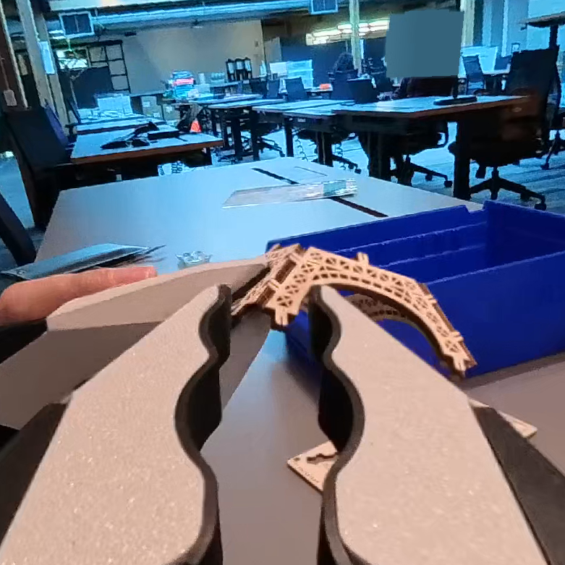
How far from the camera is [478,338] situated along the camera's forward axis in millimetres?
495

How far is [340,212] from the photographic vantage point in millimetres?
1137

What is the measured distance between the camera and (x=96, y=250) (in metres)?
0.96

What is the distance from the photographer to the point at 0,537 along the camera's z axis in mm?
68

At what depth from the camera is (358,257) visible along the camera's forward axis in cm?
17.1

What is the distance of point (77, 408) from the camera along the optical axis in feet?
0.30

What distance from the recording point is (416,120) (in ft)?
11.63

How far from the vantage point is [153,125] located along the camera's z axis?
4.19 meters
